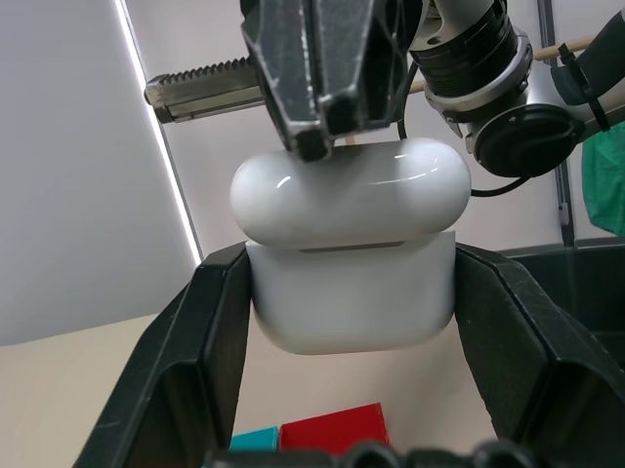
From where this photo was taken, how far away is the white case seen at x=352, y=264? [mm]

~87 mm

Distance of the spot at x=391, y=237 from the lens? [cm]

~8.0 cm

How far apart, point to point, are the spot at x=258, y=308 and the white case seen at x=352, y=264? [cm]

~2.6 cm

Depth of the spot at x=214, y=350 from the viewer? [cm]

~6.4 cm

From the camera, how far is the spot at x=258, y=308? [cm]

~9.5 cm

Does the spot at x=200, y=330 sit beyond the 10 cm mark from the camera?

No

